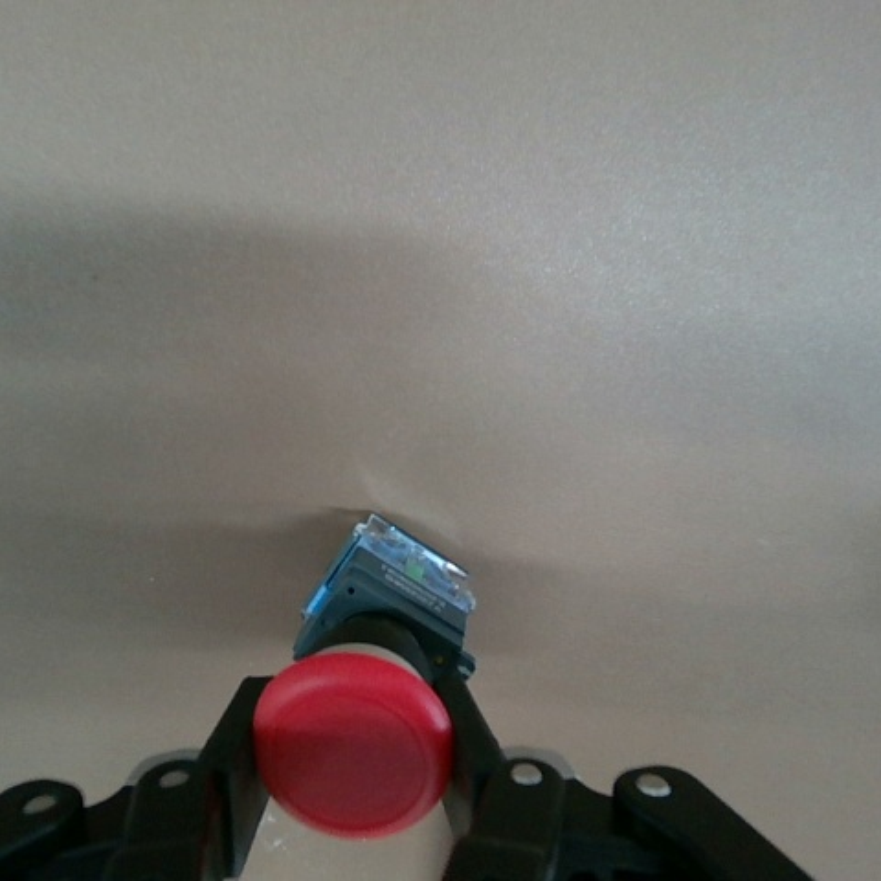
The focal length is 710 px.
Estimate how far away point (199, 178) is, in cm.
17.7
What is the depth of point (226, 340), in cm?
18.8
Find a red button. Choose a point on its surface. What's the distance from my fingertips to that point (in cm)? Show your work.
Where the fingertips would meet: at (357, 717), depth ≈ 16.4 cm
Red button: at (353, 735), depth ≈ 12.9 cm
Forward = object depth - fingertip depth = 12.9 - 16.4 = -3.5 cm
Right of the fingertips ≈ 0.1 cm
Down from the fingertips ≈ -1.0 cm
Total distance = sqrt(forward^2 + right^2 + down^2) = sqrt((-3.5)^2 + 0.1^2 + (-1.0)^2) = 3.6 cm
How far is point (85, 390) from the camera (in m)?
0.190
